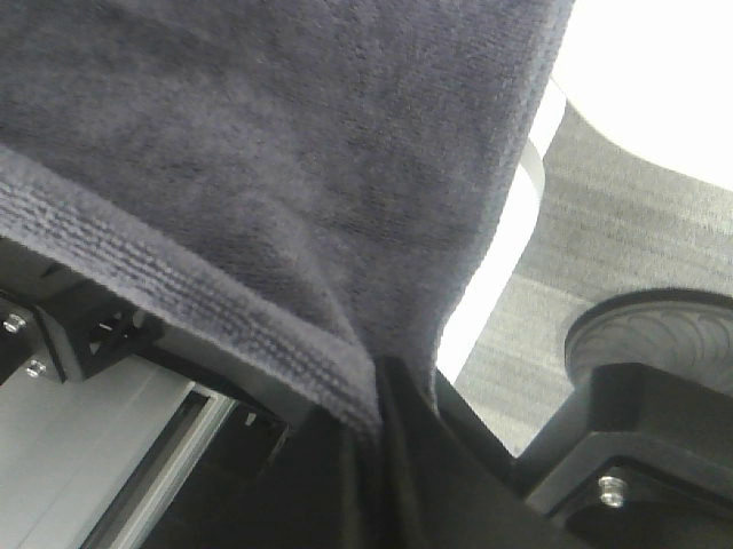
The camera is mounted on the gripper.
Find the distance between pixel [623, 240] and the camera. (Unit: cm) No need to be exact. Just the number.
106

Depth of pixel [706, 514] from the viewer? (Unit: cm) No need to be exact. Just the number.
17

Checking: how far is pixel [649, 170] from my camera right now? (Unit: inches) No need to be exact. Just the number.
38

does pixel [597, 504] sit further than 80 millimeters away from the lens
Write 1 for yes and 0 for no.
1

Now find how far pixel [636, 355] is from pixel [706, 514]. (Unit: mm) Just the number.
1132

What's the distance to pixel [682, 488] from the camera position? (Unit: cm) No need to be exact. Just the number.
18

